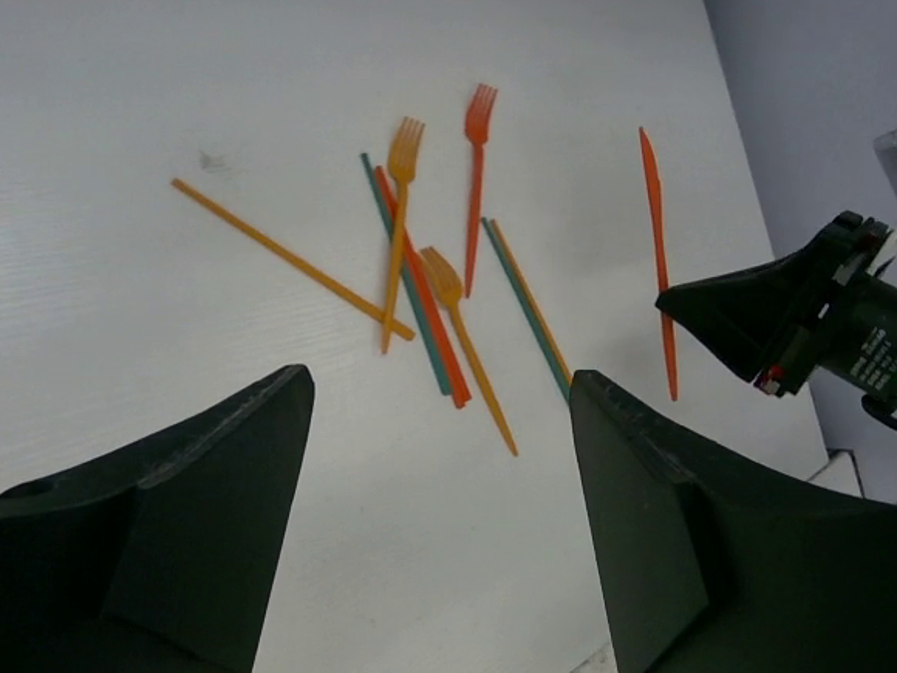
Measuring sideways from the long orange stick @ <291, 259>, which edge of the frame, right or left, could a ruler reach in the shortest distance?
Left.
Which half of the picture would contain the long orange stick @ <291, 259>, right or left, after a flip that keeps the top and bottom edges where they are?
Right.
